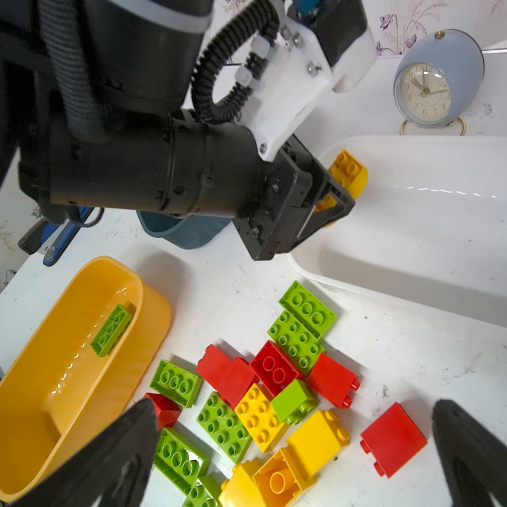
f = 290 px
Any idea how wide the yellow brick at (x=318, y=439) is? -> 44 mm
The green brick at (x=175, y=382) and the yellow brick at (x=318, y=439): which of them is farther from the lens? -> the green brick
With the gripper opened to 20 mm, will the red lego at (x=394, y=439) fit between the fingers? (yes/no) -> no
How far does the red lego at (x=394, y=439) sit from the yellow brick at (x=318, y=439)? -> 60 mm
